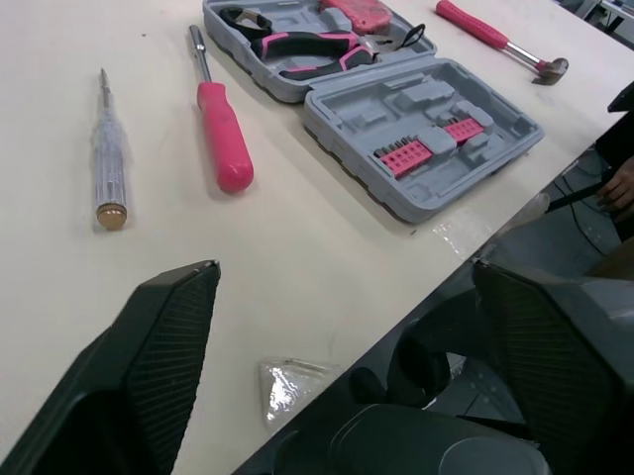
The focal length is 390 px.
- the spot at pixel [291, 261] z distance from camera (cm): 20.6
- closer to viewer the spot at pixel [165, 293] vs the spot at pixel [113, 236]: spot at pixel [165, 293]
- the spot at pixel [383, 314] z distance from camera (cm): 20.1
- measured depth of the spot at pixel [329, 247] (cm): 21.7
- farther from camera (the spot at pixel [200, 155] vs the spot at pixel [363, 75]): spot at pixel [363, 75]
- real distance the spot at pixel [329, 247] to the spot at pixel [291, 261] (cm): 2.4
